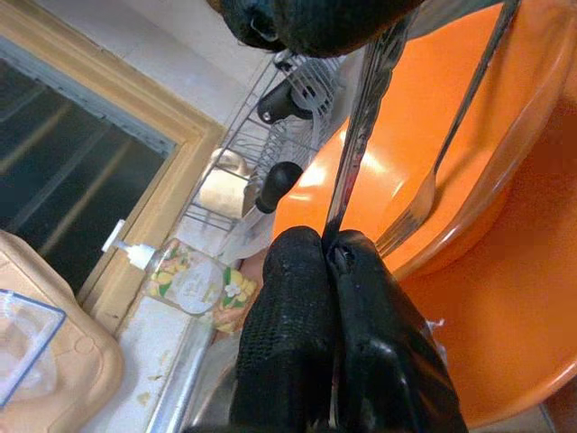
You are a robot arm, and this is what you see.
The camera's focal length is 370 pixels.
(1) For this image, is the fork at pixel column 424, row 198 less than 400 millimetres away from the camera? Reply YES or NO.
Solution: YES
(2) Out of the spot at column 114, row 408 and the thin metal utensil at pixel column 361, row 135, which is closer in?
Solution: the thin metal utensil at pixel column 361, row 135
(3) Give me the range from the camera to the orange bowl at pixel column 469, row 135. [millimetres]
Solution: about 214 millimetres
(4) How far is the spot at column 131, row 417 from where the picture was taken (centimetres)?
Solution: about 45.0 centimetres
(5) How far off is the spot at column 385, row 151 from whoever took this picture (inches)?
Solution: about 10.6 inches
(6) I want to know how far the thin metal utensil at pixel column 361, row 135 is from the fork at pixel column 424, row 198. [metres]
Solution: about 0.156 metres
